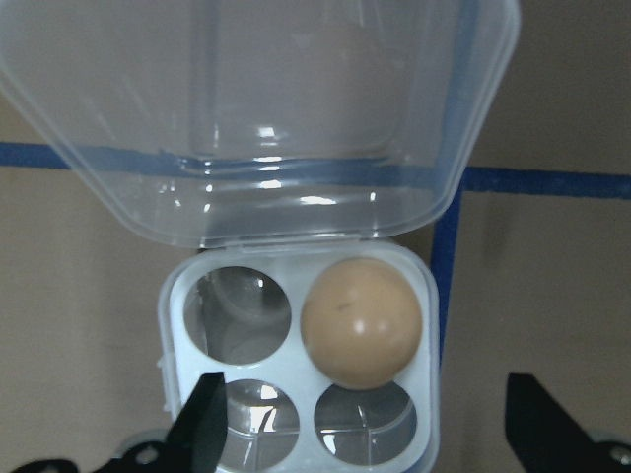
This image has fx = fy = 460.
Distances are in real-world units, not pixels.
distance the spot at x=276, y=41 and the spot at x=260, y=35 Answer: About 0.007 m.
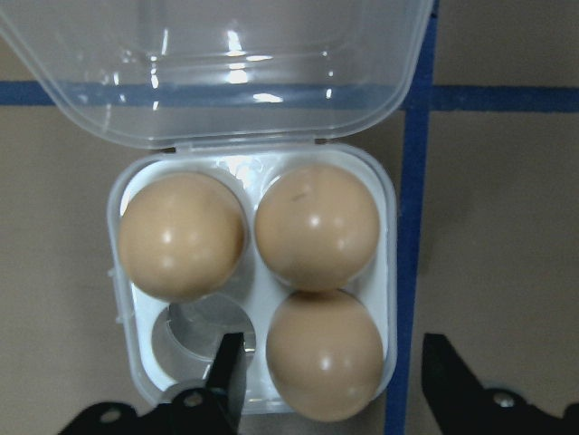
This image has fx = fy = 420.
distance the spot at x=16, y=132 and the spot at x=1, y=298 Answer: About 0.076 m.
